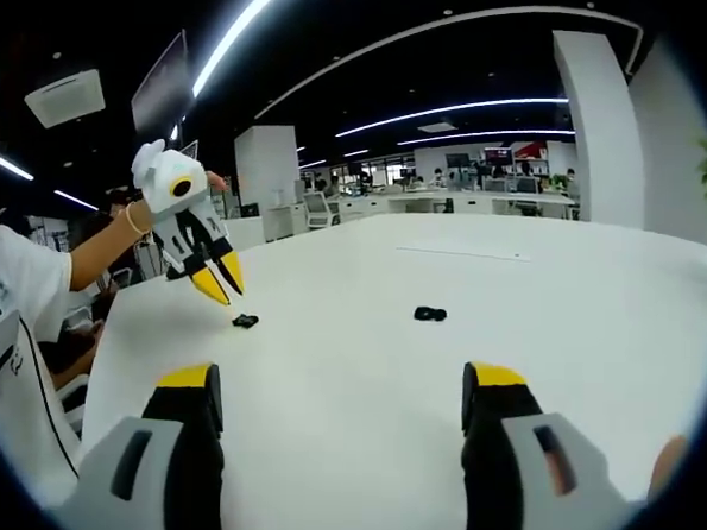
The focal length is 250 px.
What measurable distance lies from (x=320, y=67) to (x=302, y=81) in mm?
493

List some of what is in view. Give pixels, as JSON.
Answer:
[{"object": "table", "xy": [581, 297]}]

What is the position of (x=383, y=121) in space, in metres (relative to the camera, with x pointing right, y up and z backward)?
(0.639, 2.947, -4.592)

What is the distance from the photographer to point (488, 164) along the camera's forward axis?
4.212m

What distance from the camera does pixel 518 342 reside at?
18.1 cm

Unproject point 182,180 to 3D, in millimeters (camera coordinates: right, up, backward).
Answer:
(-175, 88, -206)

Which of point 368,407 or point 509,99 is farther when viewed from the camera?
point 509,99

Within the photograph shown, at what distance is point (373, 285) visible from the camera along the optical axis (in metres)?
0.352

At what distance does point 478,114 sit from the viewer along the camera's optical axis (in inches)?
156.97

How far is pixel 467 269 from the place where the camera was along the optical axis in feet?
1.212

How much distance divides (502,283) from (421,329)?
0.158 m

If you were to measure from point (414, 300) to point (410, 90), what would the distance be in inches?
178.66

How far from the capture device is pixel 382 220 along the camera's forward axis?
1.028 m

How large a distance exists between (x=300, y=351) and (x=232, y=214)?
552.6 cm

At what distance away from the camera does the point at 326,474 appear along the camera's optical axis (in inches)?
3.90

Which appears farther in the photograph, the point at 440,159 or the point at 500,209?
the point at 440,159

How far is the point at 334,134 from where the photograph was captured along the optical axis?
17.174ft

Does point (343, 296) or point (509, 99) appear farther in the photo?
point (509, 99)
